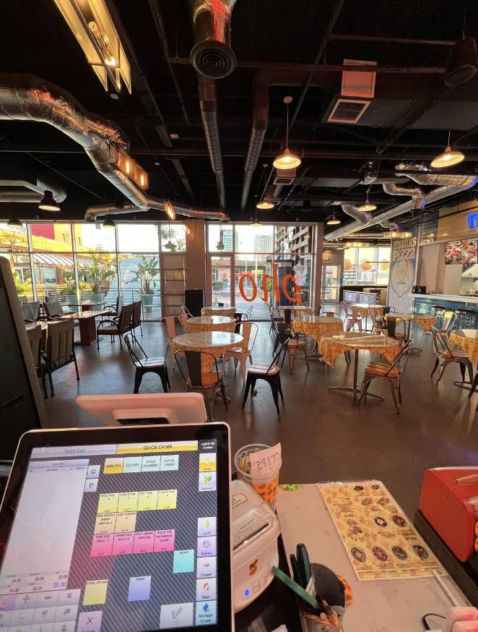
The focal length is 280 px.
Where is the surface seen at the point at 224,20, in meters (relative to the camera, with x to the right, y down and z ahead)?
(-0.10, -2.14, 2.02)

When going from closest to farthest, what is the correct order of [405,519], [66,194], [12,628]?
1. [12,628]
2. [405,519]
3. [66,194]

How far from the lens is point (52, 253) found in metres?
9.83

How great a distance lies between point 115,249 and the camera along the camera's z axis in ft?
32.8

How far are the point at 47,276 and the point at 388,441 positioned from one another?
11427 mm

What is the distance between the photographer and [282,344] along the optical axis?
13.5ft

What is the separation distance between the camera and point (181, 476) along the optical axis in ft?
1.86

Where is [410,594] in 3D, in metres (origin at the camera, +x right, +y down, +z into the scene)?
(0.43, 0.70, 0.70)

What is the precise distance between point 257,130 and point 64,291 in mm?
9454

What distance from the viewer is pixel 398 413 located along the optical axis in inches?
132

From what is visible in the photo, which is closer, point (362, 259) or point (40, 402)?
point (40, 402)

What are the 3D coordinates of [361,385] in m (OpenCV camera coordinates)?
(1.82, 1.04, 4.15)

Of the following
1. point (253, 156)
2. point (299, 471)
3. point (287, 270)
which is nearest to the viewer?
point (299, 471)

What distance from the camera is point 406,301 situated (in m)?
10.7

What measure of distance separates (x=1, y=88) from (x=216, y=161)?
2818 mm

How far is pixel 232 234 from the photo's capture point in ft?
32.6

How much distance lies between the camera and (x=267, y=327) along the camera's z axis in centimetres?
918

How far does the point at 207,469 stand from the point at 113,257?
1074cm

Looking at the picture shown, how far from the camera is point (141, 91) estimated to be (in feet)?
10.9

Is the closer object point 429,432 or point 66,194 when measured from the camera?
point 429,432

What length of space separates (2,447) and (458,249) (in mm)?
10983

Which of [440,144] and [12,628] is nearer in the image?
[12,628]

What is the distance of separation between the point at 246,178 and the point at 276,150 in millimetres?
1066
